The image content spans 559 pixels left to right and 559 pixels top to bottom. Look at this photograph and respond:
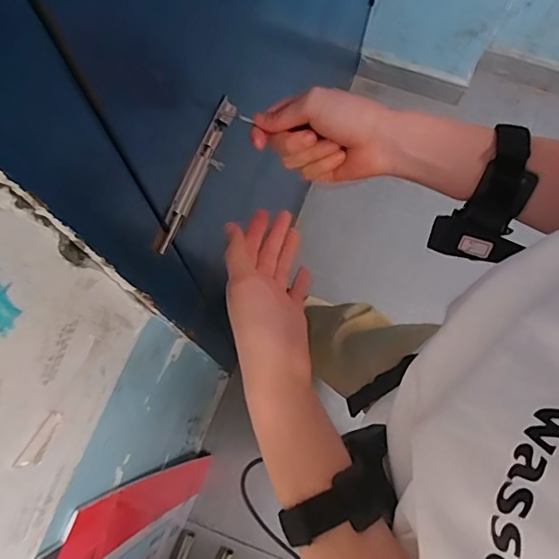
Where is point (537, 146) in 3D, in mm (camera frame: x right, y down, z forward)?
(191, -98, 375)

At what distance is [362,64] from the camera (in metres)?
1.62

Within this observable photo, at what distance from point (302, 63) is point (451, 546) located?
5.362 feet

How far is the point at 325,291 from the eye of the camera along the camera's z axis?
4.709 feet

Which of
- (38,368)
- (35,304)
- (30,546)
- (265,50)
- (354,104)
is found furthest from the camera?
(265,50)

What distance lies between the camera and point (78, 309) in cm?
34.9

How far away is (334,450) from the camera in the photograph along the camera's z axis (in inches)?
13.40

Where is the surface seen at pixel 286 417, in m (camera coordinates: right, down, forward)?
(0.004, 0.090, 0.332)

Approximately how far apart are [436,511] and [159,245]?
0.28m

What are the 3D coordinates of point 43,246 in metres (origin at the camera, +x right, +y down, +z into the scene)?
(-0.126, -0.017, 0.270)

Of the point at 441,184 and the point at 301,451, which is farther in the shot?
the point at 441,184

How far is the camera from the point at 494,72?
1743 millimetres

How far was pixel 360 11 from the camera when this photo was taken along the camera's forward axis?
1429 millimetres

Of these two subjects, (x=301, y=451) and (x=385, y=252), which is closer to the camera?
(x=301, y=451)

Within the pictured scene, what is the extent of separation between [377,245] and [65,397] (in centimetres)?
113.7

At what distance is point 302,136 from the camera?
15.95 inches

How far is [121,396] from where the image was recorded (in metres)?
0.53

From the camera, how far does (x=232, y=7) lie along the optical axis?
4.927 feet

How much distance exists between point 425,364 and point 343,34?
56.34 inches

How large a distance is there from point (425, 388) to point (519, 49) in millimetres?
1678

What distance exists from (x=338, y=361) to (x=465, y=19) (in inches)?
40.88

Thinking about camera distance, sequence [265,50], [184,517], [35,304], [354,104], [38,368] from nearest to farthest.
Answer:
[35,304], [38,368], [354,104], [184,517], [265,50]

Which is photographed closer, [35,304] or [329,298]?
[35,304]
